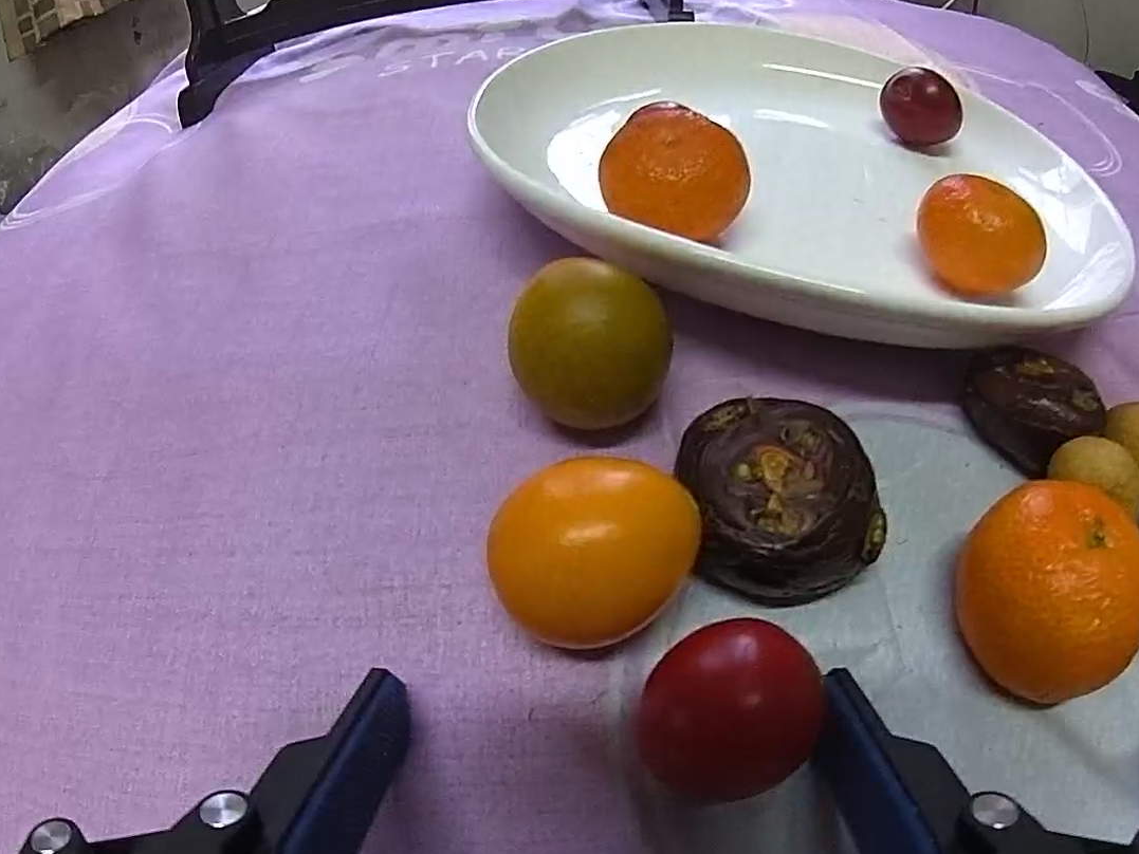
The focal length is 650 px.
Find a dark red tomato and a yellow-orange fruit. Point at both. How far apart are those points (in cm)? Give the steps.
Dark red tomato: pixel (731, 709), depth ~ 9.4 cm
Yellow-orange fruit: pixel (590, 549), depth ~ 10.6 cm
Difference across the image ~ 3.2 cm
Depth difference = 10.6 - 9.4 = 1.2 cm
Distance = sqrt(difference across the image**2 + depth difference**2) = sqrt(3.2**2 + 1.2**2) = 3.4 cm
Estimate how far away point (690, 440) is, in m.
0.13
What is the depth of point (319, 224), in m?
0.21
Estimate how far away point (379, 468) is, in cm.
15.1
